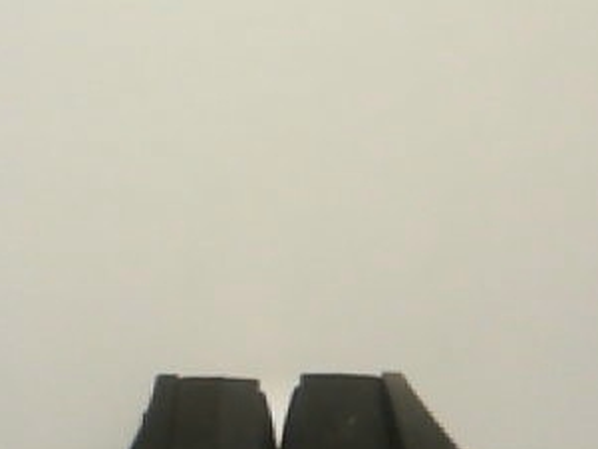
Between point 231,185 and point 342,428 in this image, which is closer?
point 342,428

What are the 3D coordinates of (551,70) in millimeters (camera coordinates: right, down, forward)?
(220, -135, 863)

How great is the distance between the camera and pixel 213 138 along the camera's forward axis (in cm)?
87.2

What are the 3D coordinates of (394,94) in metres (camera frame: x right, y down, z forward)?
(0.084, -0.115, 0.866)

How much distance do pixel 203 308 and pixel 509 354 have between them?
0.275m

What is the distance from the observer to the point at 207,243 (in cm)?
88.0

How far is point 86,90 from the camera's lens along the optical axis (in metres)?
0.869

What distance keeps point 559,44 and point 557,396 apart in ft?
1.020

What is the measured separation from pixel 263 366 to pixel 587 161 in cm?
33.8

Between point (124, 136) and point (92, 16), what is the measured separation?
10.9cm

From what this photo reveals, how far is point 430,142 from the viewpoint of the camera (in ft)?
2.853

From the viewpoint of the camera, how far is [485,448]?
88.9 centimetres

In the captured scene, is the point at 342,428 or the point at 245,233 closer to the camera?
the point at 342,428

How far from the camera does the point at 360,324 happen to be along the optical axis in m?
0.885

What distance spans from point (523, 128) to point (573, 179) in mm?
63

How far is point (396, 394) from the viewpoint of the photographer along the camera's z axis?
107 mm

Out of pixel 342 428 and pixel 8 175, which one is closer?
pixel 342 428

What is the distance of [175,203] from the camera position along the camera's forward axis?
87.7 centimetres

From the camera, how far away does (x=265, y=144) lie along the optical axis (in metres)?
0.872

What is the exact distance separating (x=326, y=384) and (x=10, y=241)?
81.4 centimetres

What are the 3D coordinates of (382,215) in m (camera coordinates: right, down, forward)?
(0.074, -0.008, 0.876)
